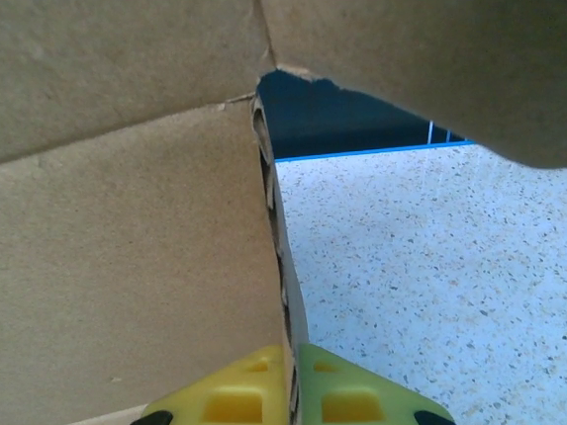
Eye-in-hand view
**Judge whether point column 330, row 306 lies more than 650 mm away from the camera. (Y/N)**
N.

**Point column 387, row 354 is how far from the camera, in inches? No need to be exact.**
Roughly 9 in.

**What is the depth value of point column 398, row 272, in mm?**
Roughly 276 mm.

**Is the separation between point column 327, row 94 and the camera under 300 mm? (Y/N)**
N.

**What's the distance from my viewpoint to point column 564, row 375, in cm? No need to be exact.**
Roughly 21 cm.

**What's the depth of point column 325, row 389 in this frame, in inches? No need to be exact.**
Roughly 3 in.

